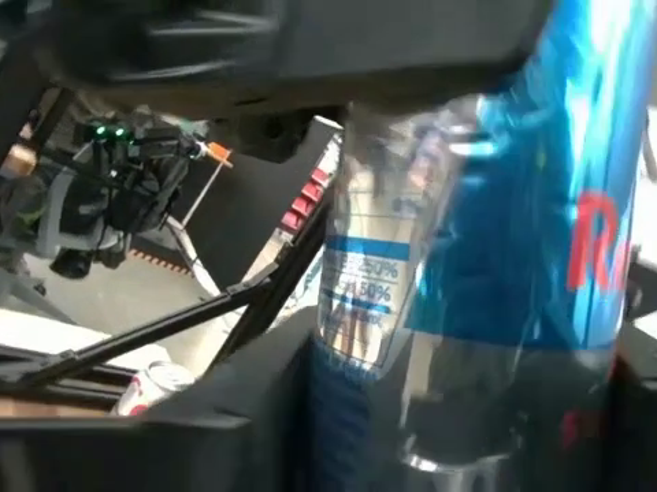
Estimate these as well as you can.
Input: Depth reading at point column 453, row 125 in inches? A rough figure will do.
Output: Roughly 3 in from the viewpoint.
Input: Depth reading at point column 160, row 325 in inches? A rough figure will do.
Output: Roughly 23 in from the viewpoint.
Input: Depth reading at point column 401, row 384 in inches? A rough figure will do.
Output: Roughly 3 in from the viewpoint.
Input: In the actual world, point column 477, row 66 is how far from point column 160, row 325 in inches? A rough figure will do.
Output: It comes to 23 in.
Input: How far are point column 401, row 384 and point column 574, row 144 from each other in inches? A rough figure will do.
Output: That's roughly 2 in.
